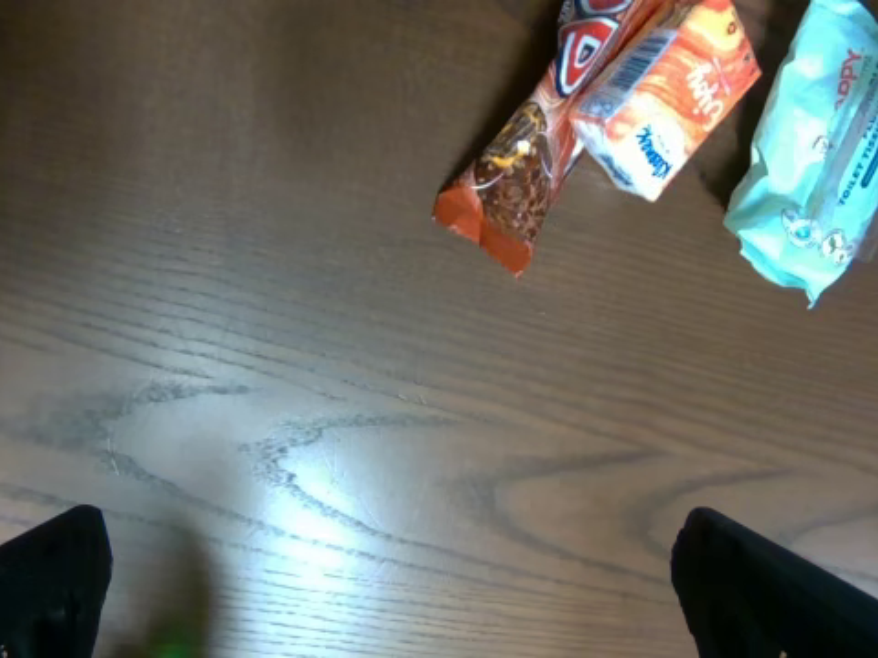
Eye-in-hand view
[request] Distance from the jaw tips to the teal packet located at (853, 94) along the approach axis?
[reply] 20 centimeters.
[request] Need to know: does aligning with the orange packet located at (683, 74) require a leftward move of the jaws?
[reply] No.
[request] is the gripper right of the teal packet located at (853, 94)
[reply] No.
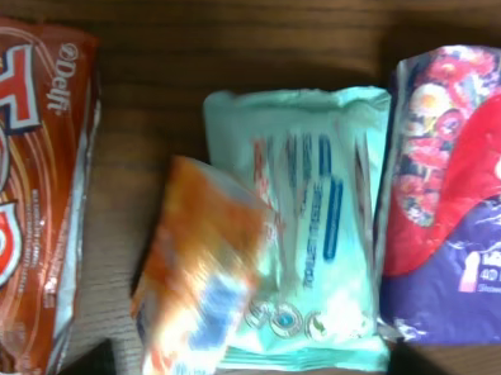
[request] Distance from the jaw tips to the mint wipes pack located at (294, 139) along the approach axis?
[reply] 8 centimeters.
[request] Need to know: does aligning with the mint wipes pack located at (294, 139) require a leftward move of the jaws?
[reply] No.
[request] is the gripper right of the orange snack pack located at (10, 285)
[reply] Yes.
